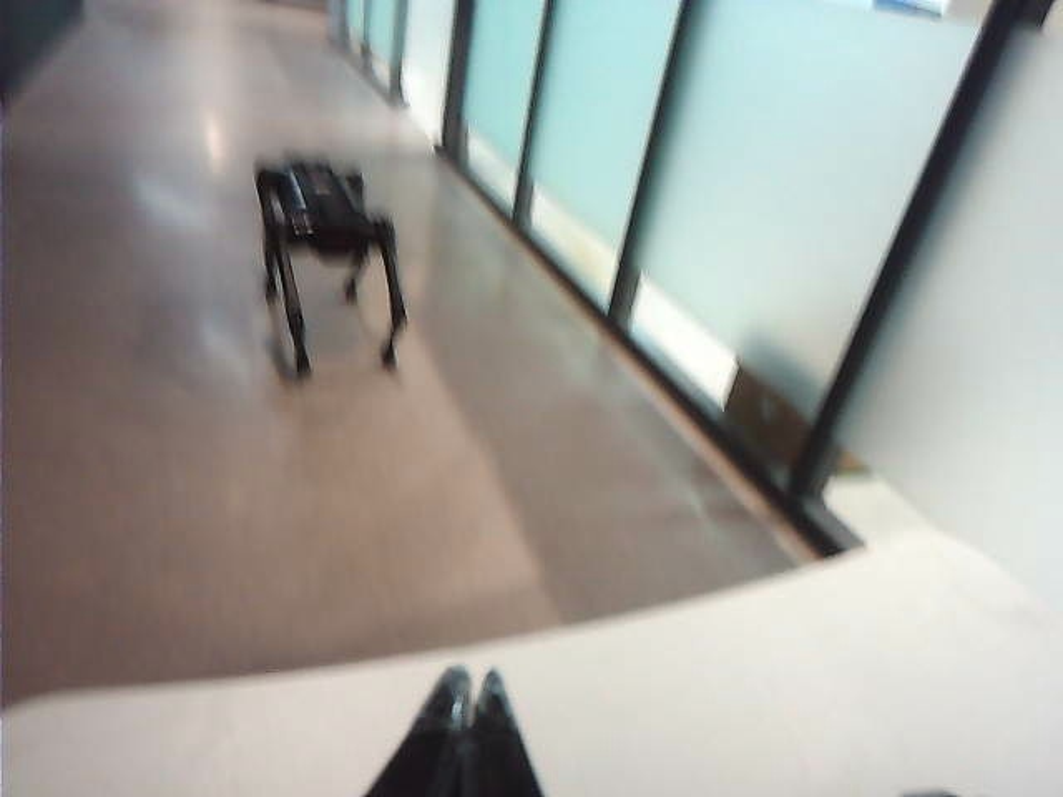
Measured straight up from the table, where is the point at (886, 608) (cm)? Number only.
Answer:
0.0
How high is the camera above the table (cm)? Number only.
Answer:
35.2
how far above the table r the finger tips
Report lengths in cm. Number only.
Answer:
27.3
